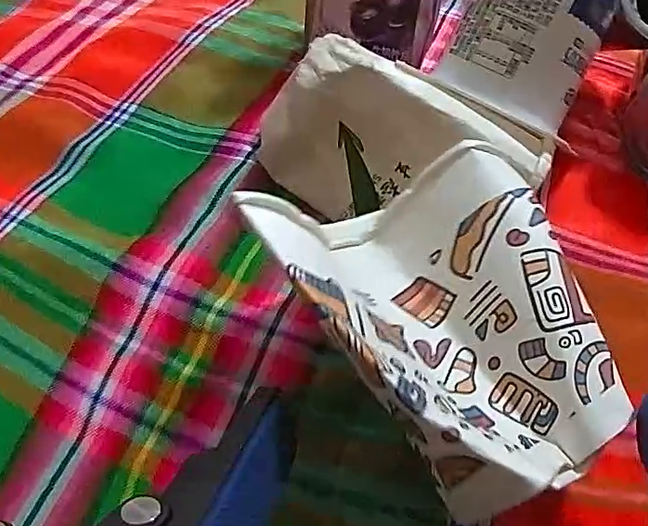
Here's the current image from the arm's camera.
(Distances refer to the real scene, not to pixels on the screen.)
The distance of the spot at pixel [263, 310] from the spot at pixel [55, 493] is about 7.6 cm.
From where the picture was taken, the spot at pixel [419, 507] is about 12.3 cm away.
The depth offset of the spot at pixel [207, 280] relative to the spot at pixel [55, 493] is 4.1 cm.
